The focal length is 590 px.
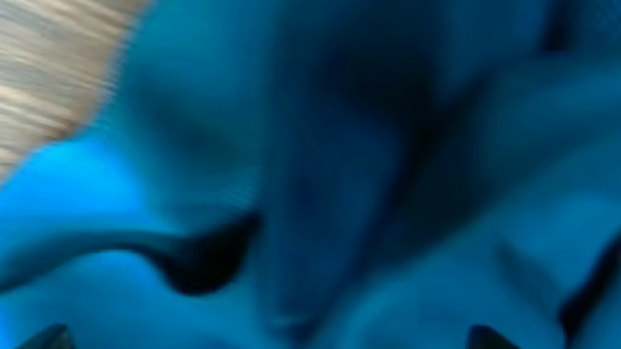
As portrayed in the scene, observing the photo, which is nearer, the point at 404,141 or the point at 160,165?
the point at 160,165

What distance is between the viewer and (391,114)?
136 millimetres

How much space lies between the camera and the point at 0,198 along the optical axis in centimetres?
11.5

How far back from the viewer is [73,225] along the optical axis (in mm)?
121

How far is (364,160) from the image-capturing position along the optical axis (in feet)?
0.456

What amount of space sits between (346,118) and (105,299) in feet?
0.225

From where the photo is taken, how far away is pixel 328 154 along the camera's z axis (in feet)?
0.443

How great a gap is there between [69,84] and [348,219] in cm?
7.1

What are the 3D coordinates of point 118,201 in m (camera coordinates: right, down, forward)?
(-0.040, 0.006, 0.121)

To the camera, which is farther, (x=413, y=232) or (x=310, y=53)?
(x=413, y=232)

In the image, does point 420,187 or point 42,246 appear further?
point 420,187

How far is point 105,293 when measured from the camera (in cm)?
13.2

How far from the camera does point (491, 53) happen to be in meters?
0.134

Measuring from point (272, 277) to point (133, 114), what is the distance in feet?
0.173

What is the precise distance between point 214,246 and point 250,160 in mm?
23

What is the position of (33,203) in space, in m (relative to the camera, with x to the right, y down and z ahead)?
(-0.056, 0.006, 0.117)

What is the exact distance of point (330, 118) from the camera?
13.1cm

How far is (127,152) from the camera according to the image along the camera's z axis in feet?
0.382

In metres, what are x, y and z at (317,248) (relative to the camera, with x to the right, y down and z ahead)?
(0.001, 0.018, 0.144)

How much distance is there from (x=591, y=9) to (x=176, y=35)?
0.294 feet

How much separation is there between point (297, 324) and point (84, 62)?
8.4 cm
